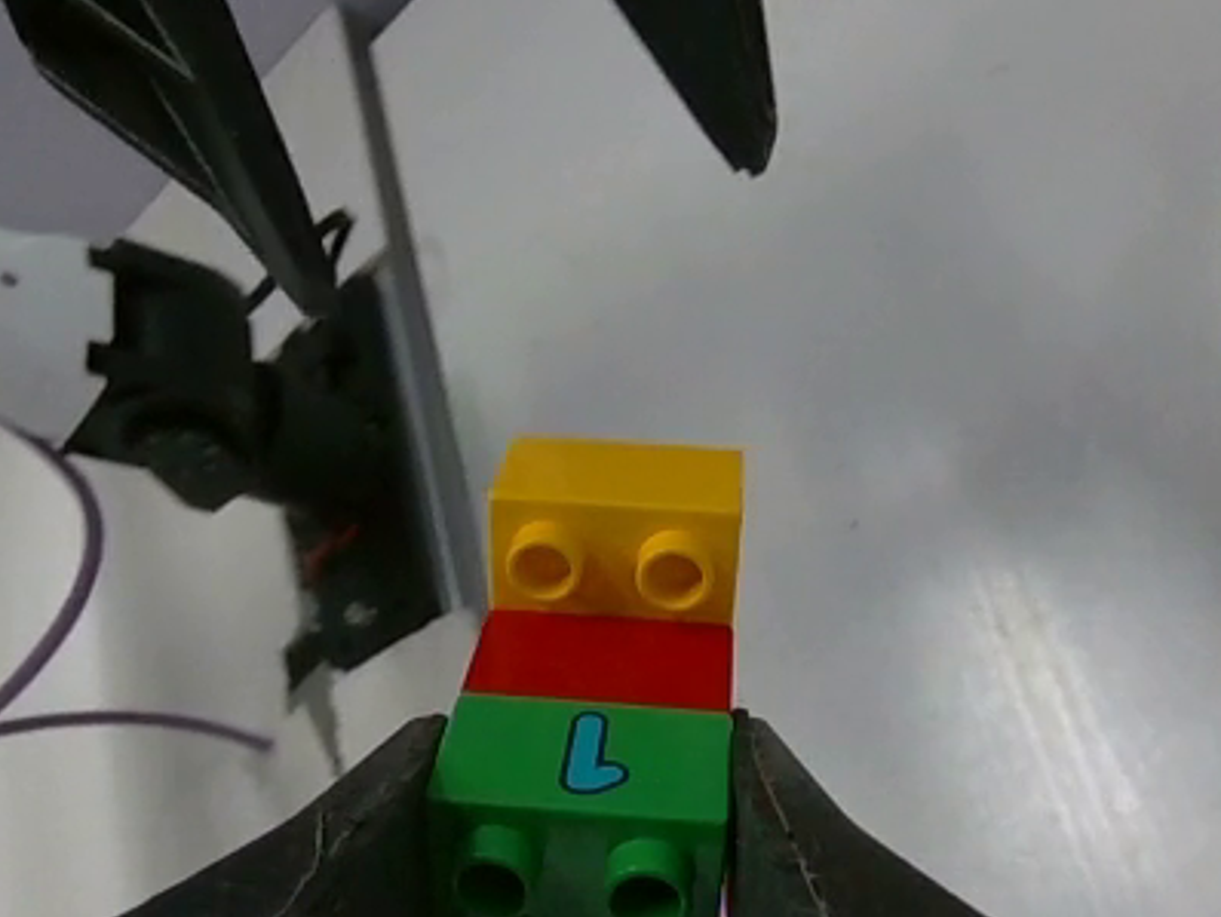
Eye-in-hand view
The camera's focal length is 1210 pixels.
What's the straight distance from the green block at pixel x=581, y=814 over to the yellow block at pixel x=621, y=529? Report lengths in centimetres. Tell me briefly. I'd say 4.0 centimeters.
Tell me how far into the scene the green block at pixel x=581, y=814 sits, measured from the camera. Report lengths in centimetres. Tell me briefly. Its depth is about 12.2 centimeters.
Could you estimate how far the yellow block at pixel x=621, y=529 is from the camera? Report lengths in centimetres. Tell me briefly. I'd estimate 14.8 centimeters.
Tell me how wide the yellow block at pixel x=621, y=529 is. Report lengths in centimetres. Tell me briefly. Around 3.0 centimeters, I'd say.
